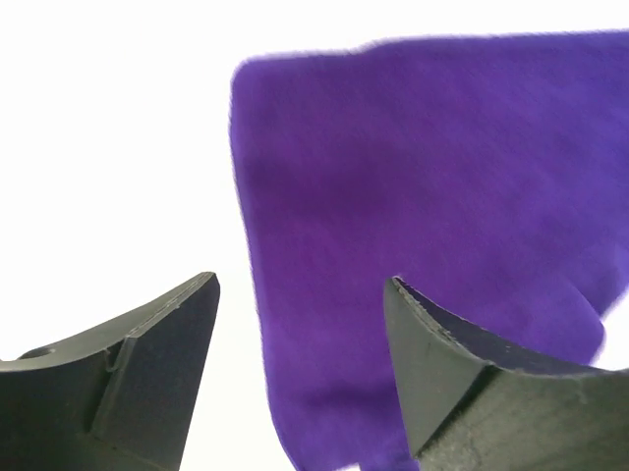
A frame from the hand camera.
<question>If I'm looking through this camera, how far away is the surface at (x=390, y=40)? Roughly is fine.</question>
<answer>0.17 metres</answer>
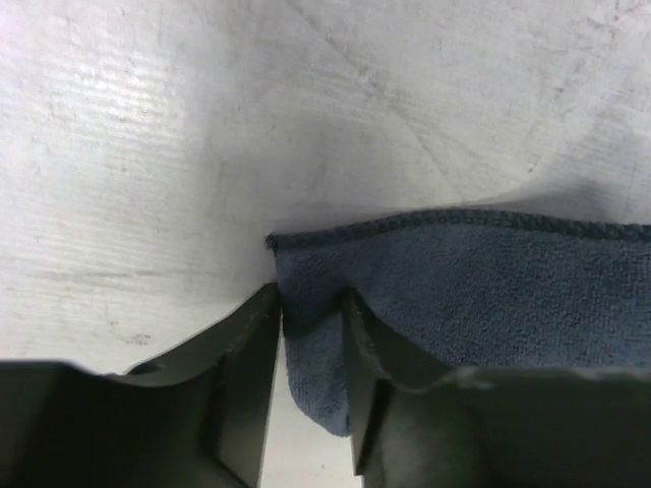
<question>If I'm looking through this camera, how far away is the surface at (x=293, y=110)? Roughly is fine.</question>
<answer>0.11 metres</answer>
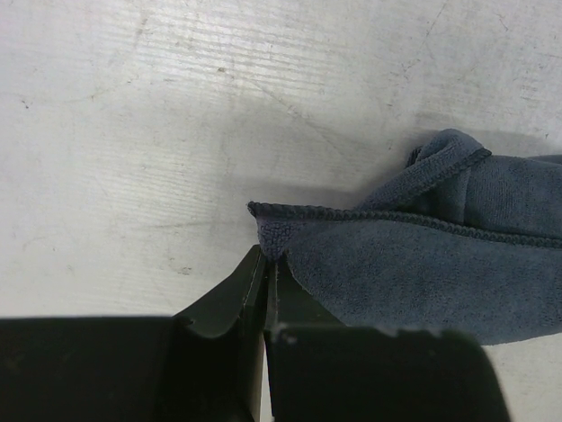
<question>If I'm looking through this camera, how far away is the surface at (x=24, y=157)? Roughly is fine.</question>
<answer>0.21 metres</answer>
